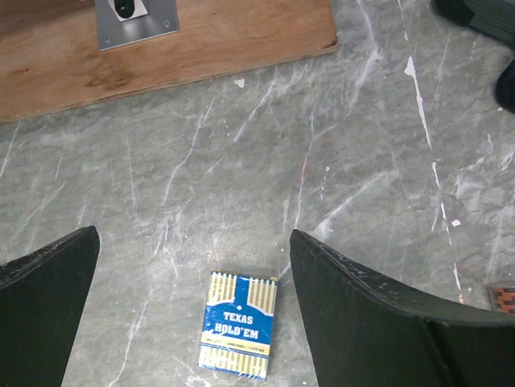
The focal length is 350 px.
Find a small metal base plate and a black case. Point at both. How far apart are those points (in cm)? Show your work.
Small metal base plate: at (118, 32), depth ~ 41.5 cm
Black case: at (512, 20), depth ~ 31.7 cm
Offset in the image plane ~ 38.8 cm
Depth offset = 41.5 - 31.7 = 9.8 cm
Distance = sqrt(offset in the image plane**2 + depth offset**2) = sqrt(38.8**2 + 9.8**2) = 40.0 cm
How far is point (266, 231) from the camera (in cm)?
35.8
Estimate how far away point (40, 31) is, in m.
0.44
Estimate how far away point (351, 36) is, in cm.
37.7
